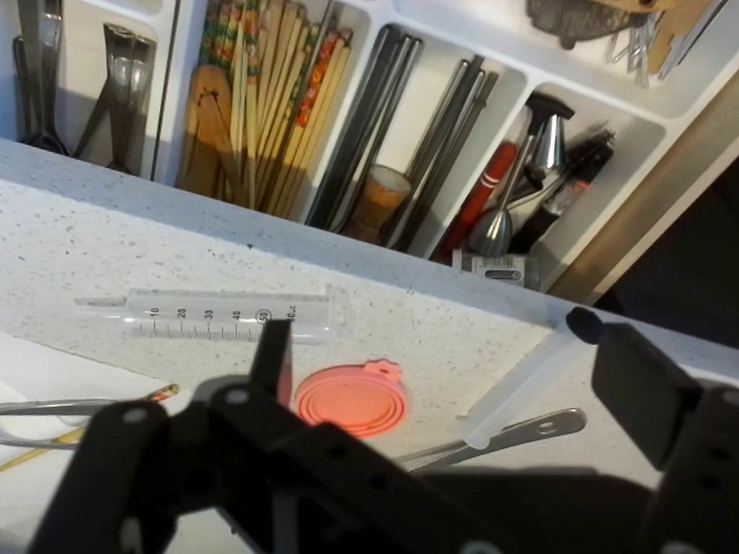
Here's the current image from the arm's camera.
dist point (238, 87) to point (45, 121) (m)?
0.162 meters
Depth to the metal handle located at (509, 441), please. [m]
0.481 meters
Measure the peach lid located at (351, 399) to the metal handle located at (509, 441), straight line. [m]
0.140 meters
